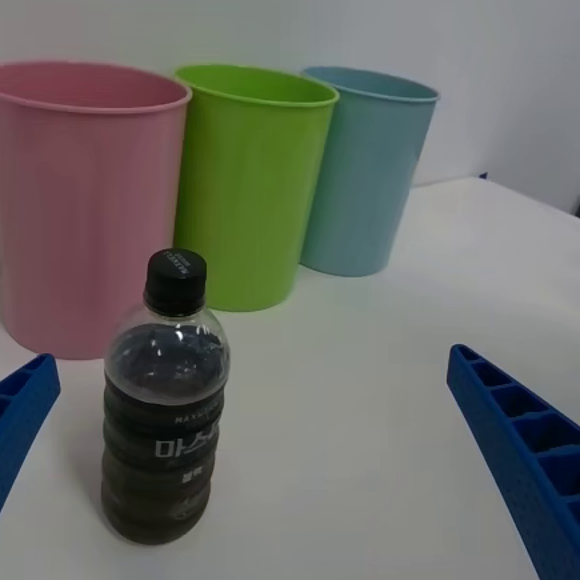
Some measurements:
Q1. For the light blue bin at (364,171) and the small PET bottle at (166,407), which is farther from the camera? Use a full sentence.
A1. Of the light blue bin at (364,171) and the small PET bottle at (166,407), the one sitting further away is the light blue bin.

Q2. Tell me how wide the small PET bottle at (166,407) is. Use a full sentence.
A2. The true width of the small PET bottle at (166,407) is 2.6 inches.

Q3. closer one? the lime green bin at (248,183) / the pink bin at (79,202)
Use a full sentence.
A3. Of the lime green bin at (248,183) and the pink bin at (79,202), the shallower in depth is the pink bin.

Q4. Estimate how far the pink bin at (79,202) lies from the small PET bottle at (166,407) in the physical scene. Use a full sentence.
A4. Measured in 3D, the distance from the small PET bottle at (166,407) to the pink bin at (79,202) is 7.2 inches.

